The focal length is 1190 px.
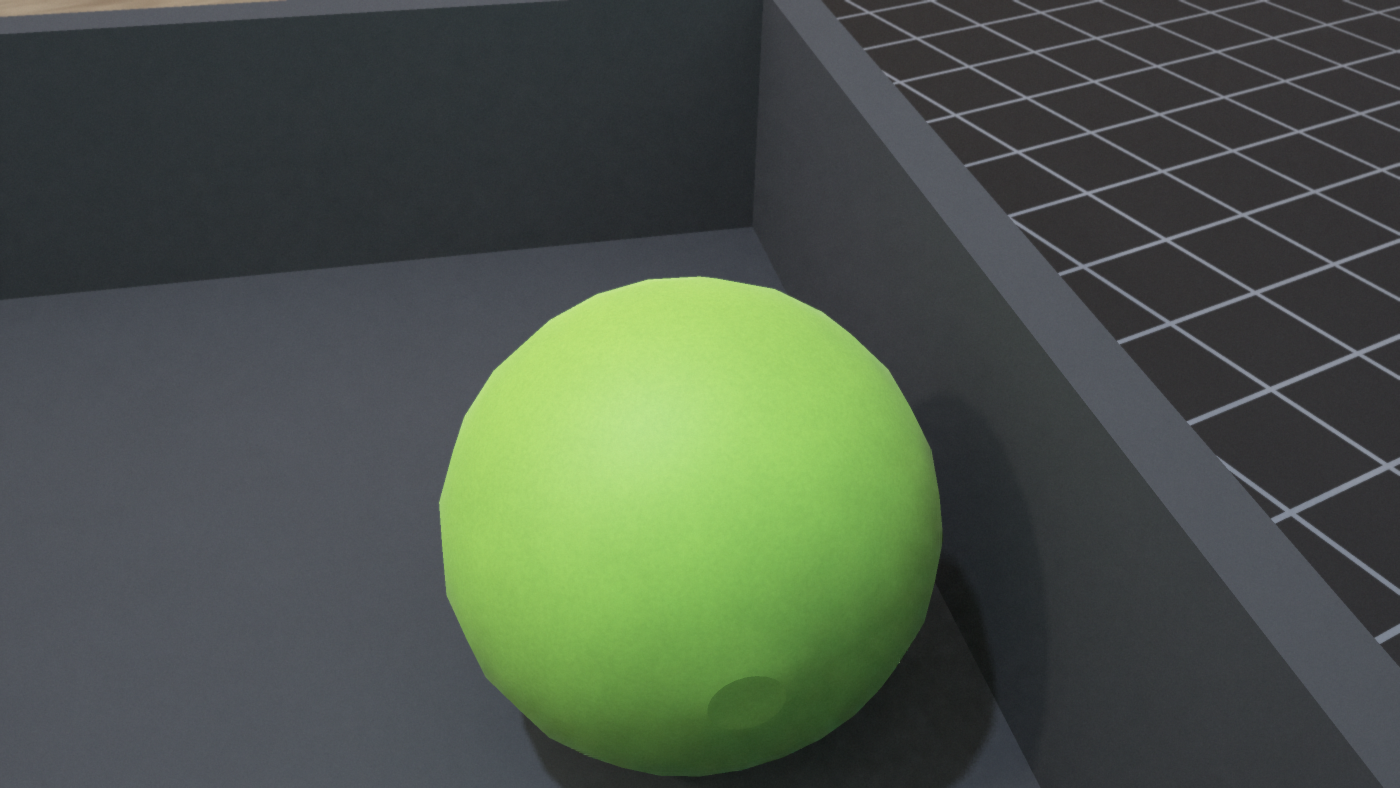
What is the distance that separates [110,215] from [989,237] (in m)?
0.232

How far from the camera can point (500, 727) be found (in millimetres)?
214

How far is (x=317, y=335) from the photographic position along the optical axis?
0.311 m

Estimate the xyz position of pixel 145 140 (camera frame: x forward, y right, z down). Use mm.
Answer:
(305, -142, -65)

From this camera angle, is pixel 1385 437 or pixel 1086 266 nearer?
pixel 1385 437

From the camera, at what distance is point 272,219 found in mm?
325

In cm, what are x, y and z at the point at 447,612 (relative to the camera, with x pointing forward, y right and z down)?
(23.6, -5.0, 4.3)

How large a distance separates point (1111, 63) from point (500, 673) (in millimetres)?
396

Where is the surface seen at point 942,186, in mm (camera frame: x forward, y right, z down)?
(228, 46, -40)

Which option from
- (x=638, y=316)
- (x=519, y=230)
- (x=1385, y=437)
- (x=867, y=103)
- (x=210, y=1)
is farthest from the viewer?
(x=210, y=1)

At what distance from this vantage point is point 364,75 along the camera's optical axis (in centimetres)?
30.7

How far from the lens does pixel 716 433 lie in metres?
0.161

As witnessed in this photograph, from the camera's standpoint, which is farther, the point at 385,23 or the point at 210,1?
the point at 210,1

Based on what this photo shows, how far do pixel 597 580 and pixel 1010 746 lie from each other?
95 mm

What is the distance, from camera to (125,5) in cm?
65.0

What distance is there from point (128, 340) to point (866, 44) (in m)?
0.309

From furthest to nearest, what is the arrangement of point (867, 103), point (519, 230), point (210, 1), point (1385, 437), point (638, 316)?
point (210, 1), point (519, 230), point (1385, 437), point (867, 103), point (638, 316)

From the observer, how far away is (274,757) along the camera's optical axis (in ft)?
0.684

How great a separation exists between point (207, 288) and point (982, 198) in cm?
21.6

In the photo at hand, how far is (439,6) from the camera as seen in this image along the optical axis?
30.2cm

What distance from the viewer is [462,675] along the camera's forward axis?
223mm

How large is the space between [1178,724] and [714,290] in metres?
0.089

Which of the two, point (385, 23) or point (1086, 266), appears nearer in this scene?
point (385, 23)
